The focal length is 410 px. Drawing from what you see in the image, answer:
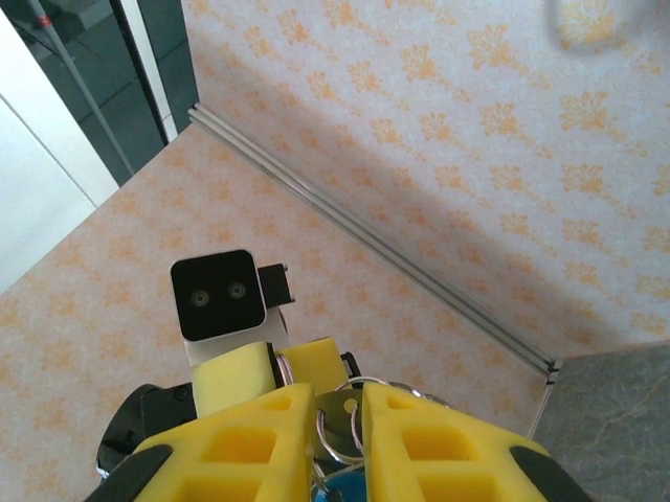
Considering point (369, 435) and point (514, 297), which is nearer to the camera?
point (369, 435)

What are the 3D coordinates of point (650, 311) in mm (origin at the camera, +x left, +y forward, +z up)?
(-451, 587, -92)

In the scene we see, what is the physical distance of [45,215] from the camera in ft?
7.523

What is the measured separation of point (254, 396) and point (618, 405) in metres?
0.692

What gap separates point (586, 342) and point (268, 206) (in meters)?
0.672

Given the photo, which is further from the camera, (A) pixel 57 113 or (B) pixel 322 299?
(A) pixel 57 113

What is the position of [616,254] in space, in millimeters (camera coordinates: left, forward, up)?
(-373, 547, -10)

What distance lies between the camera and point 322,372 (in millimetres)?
127

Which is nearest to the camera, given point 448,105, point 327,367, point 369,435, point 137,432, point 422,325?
point 369,435

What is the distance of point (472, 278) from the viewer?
2.633ft

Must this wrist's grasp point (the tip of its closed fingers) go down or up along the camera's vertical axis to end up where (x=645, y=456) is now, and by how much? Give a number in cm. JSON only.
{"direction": "down", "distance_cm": 23.1}

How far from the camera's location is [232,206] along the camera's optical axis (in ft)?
2.840

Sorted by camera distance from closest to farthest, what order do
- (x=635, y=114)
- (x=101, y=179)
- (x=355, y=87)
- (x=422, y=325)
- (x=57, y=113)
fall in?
(x=635, y=114) < (x=355, y=87) < (x=422, y=325) < (x=57, y=113) < (x=101, y=179)

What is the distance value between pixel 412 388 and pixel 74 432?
60.2 centimetres

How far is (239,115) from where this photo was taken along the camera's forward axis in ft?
2.779

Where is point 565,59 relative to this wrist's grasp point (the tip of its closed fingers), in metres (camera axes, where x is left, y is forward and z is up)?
(-0.222, 0.305, 0.221)

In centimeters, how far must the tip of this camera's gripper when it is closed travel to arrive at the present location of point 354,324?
74.7

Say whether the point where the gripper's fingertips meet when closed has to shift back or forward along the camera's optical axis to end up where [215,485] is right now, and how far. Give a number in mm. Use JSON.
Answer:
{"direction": "back", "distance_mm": 35}

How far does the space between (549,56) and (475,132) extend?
13.5 cm

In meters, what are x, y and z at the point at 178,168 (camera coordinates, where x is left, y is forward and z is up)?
(0.343, 0.870, 0.168)

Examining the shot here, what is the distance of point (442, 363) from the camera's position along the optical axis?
0.837m

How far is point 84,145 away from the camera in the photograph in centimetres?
221.4

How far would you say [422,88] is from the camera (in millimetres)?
526

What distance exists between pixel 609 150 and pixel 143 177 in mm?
814

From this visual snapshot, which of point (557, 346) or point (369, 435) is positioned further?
point (557, 346)

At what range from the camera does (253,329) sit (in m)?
0.201

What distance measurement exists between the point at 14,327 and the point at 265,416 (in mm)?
859
